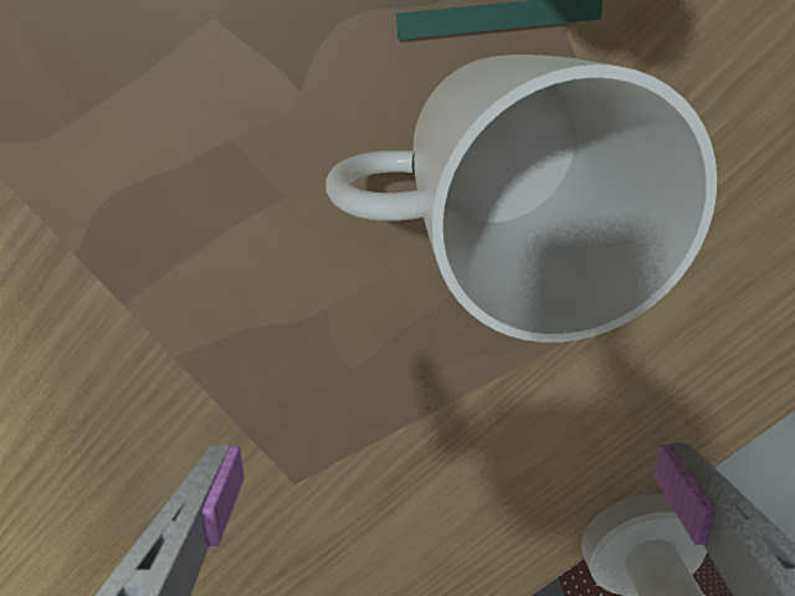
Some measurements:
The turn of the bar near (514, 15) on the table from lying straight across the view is 5 degrees.
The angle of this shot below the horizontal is 63 degrees.
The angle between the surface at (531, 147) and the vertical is 90 degrees.
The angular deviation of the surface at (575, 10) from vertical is 90 degrees.
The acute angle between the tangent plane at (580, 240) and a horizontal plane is 88 degrees.
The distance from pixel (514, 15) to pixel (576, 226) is 4.1 in.
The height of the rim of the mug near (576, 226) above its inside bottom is 4.5 in.
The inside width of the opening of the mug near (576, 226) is 3.6 in.
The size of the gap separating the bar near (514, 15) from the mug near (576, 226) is 0.5 in.
